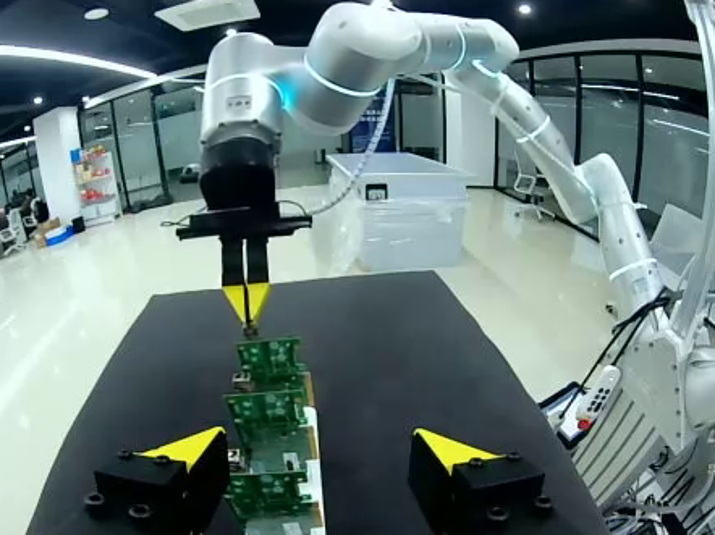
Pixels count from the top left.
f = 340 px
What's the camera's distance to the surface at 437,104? 17.3 feet.
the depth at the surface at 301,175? 16.9 feet.
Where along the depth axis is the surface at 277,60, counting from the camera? 1.2 feet.
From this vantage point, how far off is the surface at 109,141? 15.1 feet.
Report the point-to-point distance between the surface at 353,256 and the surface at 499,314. 3.9 feet.
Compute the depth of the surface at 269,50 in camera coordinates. 1.2 feet.
